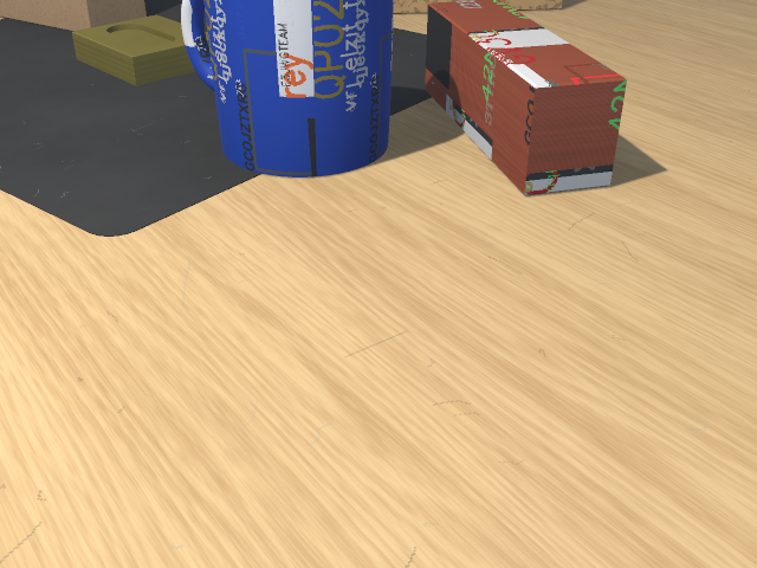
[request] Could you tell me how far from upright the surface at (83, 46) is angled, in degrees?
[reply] 0 degrees
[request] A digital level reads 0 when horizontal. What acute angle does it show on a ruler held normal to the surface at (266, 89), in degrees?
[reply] 1 degree
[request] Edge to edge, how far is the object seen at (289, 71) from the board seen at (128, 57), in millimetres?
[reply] 56 millimeters
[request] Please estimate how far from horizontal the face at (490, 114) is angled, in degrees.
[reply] 90 degrees
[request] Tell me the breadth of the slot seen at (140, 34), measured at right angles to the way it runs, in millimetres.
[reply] 21 millimeters
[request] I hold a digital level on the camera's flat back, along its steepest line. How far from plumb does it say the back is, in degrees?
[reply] 32 degrees
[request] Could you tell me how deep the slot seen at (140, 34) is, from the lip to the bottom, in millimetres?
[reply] 3 millimeters
